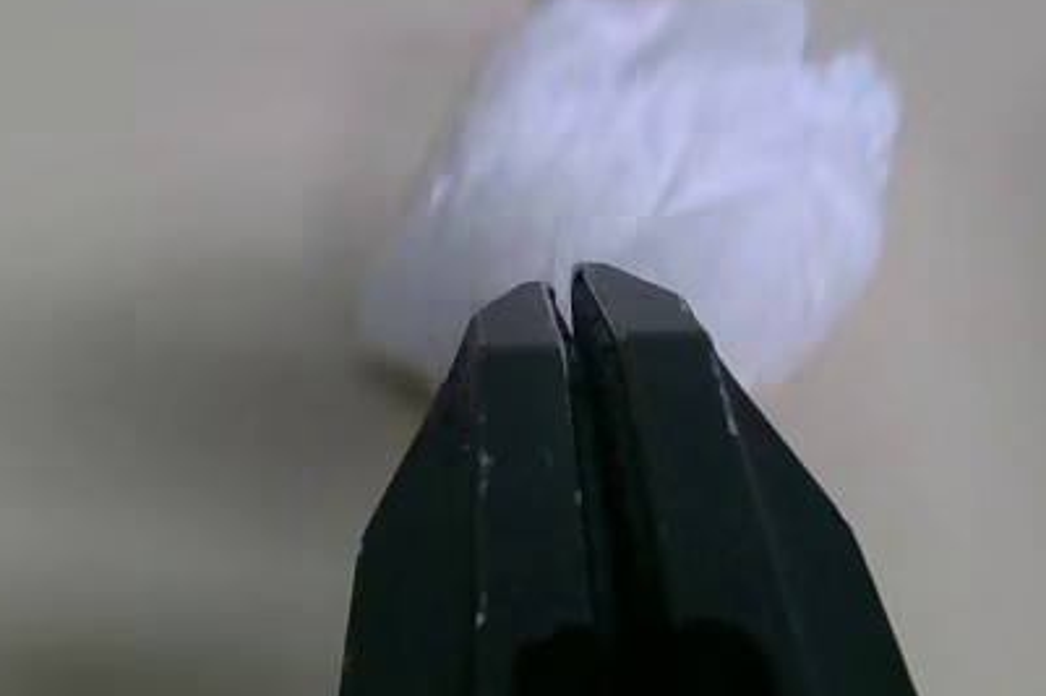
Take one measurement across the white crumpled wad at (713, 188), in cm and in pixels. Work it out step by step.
Actual size ≈ 5.6 cm
Opposite edges: (423, 177), (884, 195)
Size in the image = √((884 - 423)² + (195 - 177)²) = 461 px
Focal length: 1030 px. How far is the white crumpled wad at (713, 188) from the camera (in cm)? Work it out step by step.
Depth = focal length · actual size / size in the image = 1030 · 5.6 / 461 = 12.5 cm
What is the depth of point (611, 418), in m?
0.071
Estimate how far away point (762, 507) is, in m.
0.063
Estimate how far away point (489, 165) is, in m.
0.125
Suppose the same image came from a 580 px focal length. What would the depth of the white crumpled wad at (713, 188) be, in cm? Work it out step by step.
Depth = focal length · actual size / size in the image = 580 · 5.6 / 461 = 7.0 cm
